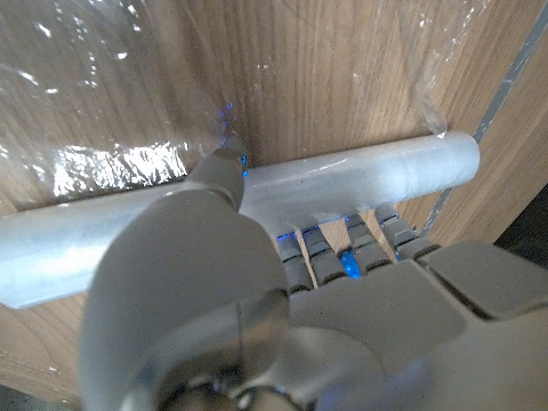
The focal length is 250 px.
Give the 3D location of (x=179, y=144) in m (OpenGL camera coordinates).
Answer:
(-0.054, 0.032, -0.155)

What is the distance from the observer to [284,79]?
0.487 feet

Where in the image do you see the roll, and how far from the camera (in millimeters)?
(395, 172), 171 millimeters

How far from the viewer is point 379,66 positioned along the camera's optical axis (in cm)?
16.0

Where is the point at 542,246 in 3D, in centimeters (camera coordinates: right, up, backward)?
(48.3, -6.7, -40.6)

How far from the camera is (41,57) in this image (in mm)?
116

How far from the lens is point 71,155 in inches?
5.63

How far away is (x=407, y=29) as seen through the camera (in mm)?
150

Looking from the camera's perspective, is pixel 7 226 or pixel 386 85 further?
pixel 386 85

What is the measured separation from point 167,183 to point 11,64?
0.076 m

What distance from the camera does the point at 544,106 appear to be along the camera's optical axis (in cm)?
23.5

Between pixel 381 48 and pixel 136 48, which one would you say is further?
pixel 381 48

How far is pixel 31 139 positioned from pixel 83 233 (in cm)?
5.0

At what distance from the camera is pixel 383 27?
14.6 cm

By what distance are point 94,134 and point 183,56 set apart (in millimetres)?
58

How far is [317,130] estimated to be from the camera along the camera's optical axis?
17.6 cm

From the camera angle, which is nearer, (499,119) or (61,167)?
(61,167)

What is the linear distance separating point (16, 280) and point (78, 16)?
10.6 cm

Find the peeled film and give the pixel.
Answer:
[65,79]
